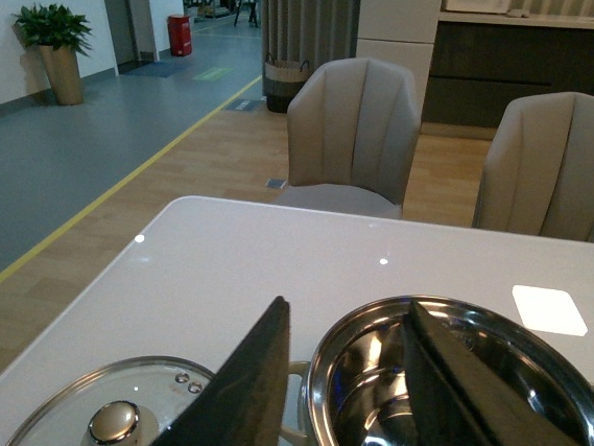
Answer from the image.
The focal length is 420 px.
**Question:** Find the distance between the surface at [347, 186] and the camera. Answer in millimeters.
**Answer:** 1631 millimeters.

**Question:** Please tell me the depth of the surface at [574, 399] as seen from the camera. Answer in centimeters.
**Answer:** 32.9 centimeters.

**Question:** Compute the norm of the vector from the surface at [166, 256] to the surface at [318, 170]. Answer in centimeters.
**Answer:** 98.3 centimeters.

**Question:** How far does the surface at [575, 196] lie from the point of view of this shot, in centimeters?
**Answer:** 114.8 centimeters.

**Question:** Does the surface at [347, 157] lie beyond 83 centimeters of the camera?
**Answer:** Yep.

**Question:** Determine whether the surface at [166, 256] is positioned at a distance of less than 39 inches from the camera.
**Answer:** Yep.

